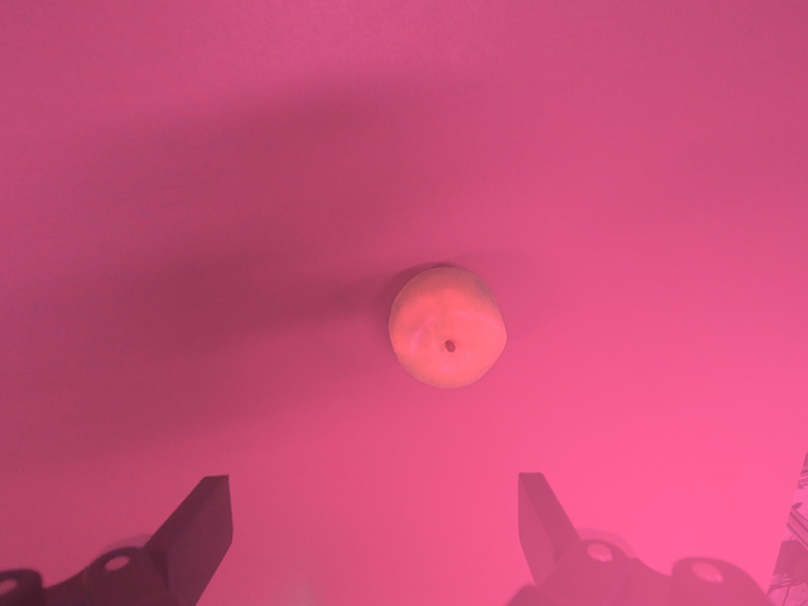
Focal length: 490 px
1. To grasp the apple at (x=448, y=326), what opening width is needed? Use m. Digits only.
0.077
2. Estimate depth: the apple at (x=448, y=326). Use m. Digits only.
0.317
